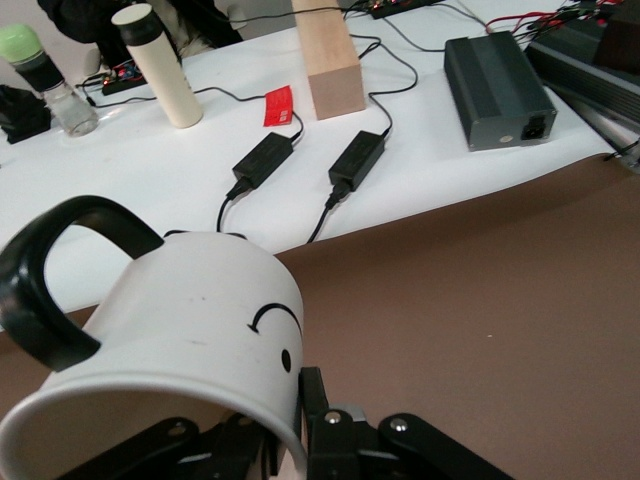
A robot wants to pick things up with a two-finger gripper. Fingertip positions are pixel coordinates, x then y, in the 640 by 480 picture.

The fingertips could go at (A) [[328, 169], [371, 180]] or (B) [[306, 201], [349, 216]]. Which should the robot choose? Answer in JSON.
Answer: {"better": "A", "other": "slips"}

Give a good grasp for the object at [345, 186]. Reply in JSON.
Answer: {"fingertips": [[327, 165], [376, 178]]}

